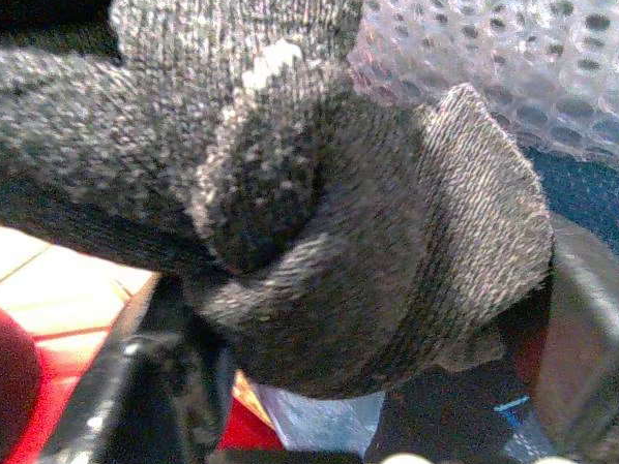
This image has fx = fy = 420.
Not the pixel distance, the real one: how far is the spot at (478, 254) from the bunched grey knit near (288, 195)? 3.2 centimetres
Tell me how far it is between the spot at (362, 273) and the spot at (78, 176). 3.8 centimetres
So how far away from us is the spot at (192, 274) in this picture? 6.1 centimetres
How far apart are the spot at (613, 273) and the spot at (592, 207) in real space, point to point? 5.3 centimetres
I wonder if the spot at (592, 207) is further away from the camera than the bunched grey knit near (288, 195). Yes
Depth reading at the spot at (362, 273)? 5.5 centimetres
What depth would a depth sensor at the camera report for the spot at (478, 254)? 6.4 centimetres
The spot at (192, 274) from the spot at (553, 363), distance? 5.6 centimetres
